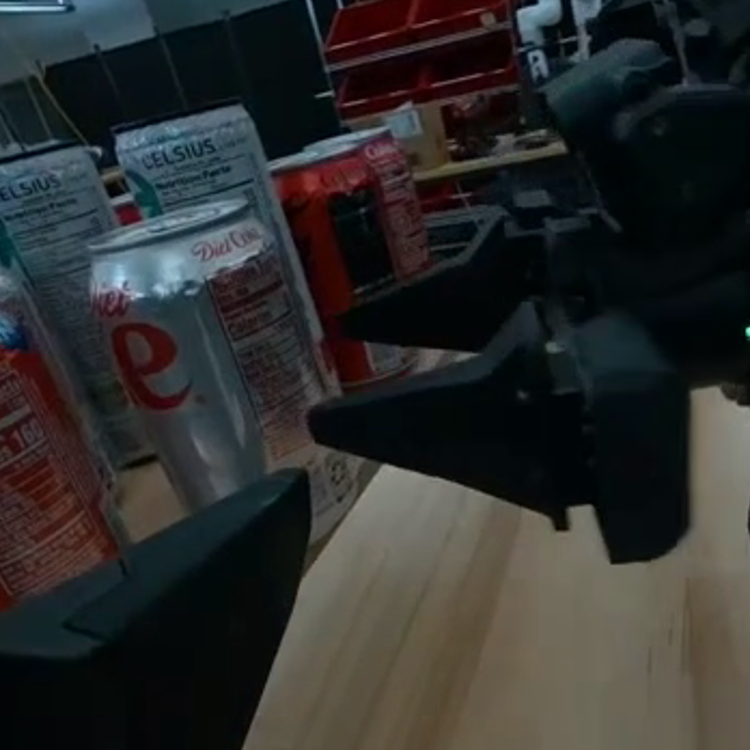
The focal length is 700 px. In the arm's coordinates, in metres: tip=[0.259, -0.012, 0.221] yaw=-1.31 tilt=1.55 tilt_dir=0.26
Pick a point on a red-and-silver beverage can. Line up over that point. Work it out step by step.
Red-and-silver beverage can: pixel (324, 177)
Spot straight below the gripper: below the picture
Offset right in the picture ≈ -0.078 m
Offset up in the picture ≈ 0.258 m
Picture right, in the arm's axes = (cos(yaw), sin(yaw)) = (cos(-1.31), sin(-1.31)) = (0.258, -0.966)
Picture up, in the arm's axes = (-sin(yaw), cos(yaw)) = (0.966, 0.258)
Move = offset right · picture right + offset up · picture up = -0.078 · (0.258, -0.966) + 0.258 · (0.966, 0.258) = (0.229, 0.142) m
Target = tip + move = (0.259, -0.012) + (0.229, 0.142) = (0.488, 0.130) m
Distance to move = √(0.229² + 0.142²) = 0.269 m
Lined up before moving (within 0.02 m)? 0.269 ≥ 0.02, so no
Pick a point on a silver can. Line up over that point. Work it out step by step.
Silver can: pixel (35, 199)
Spot straight below the gripper: below the picture
Offset right in the picture ≈ -0.196 m
Offset up in the picture ≈ 0.216 m
Picture right, in the arm's axes = (cos(yaw), sin(yaw)) = (cos(-1.31), sin(-1.31)) = (0.258, -0.966)
Picture up, in the arm's axes = (-sin(yaw), cos(yaw)) = (0.966, 0.258)
Move = offset right · picture right + offset up · picture up = -0.196 · (0.258, -0.966) + 0.216 · (0.966, 0.258) = (0.158, 0.245) m
Target = tip + move = (0.259, -0.012) + (0.158, 0.245) = (0.417, 0.233) m
Distance to move = √(0.158² + 0.245²) = 0.292 m
Lined up before moving (within 0.02 m)? 0.292 ≥ 0.02, so no
